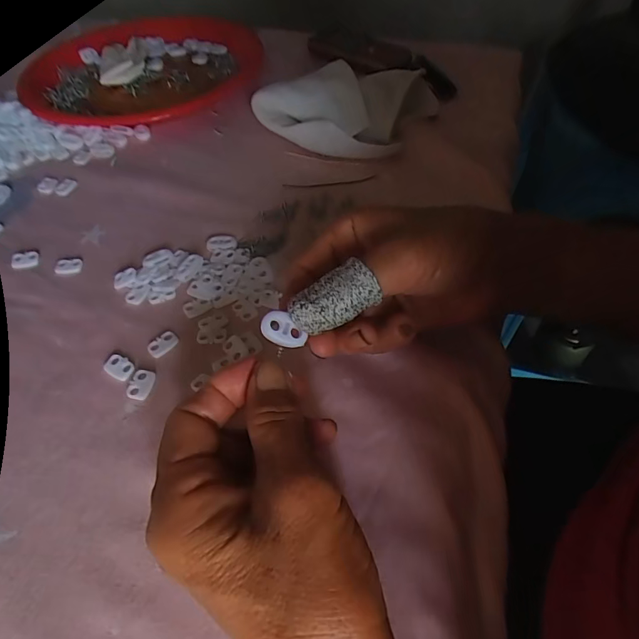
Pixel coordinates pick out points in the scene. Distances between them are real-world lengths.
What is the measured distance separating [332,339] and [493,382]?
104 millimetres

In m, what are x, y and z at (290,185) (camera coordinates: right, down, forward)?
(-0.025, -0.112, 0.362)

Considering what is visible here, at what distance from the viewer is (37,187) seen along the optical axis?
1.227 ft

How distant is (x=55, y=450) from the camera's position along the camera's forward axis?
0.235 meters

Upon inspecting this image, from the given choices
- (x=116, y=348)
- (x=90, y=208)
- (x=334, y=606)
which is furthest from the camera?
(x=90, y=208)

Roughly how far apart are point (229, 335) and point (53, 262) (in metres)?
0.153

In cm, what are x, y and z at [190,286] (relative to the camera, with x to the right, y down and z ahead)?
(-8.7, -2.2, 29.4)

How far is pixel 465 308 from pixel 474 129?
0.279m

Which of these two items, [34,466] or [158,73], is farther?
[158,73]

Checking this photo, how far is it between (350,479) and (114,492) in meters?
0.119

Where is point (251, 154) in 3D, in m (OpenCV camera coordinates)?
(-0.062, -0.150, 0.394)

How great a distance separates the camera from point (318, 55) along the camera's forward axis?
1.684 feet

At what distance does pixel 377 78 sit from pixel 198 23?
28.9 centimetres

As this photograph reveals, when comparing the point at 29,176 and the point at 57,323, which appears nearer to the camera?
the point at 57,323

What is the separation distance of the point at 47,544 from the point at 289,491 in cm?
13.9

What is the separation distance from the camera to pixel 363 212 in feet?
0.765

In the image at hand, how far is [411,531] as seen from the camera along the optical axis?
201 millimetres

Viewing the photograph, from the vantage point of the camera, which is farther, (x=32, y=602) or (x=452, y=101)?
(x=452, y=101)

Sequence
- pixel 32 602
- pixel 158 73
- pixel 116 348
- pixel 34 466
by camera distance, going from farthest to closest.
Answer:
pixel 158 73
pixel 116 348
pixel 34 466
pixel 32 602

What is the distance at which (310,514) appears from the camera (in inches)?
5.65

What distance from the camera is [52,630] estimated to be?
0.184 metres

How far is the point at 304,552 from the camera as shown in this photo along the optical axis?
0.452ft

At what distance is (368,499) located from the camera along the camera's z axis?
0.211 metres
